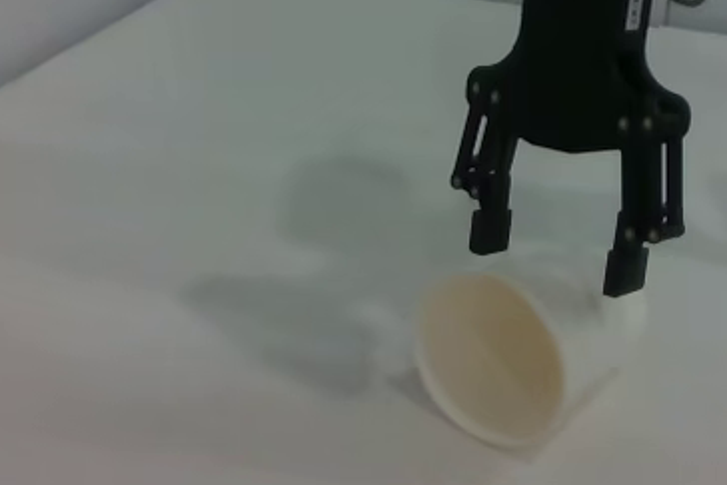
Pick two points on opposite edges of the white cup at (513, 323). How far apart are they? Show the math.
Real size ~ 7.1 cm
Opposite edges: (463, 273), (588, 398)
Apparent size = sqrt((588 - 463)**2 + (398 - 273)**2) = 177 px
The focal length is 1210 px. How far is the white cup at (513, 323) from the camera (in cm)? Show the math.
Distance from the camera = focal length * real size / apparent size = 1210 * 7.1 / 177 = 48.5 cm
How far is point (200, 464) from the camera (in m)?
0.453
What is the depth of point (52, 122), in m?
0.717
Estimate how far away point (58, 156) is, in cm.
67.7
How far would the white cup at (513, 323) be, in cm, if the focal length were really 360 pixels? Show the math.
Distance from the camera = focal length * real size / apparent size = 360 * 7.1 / 177 = 14.4 cm
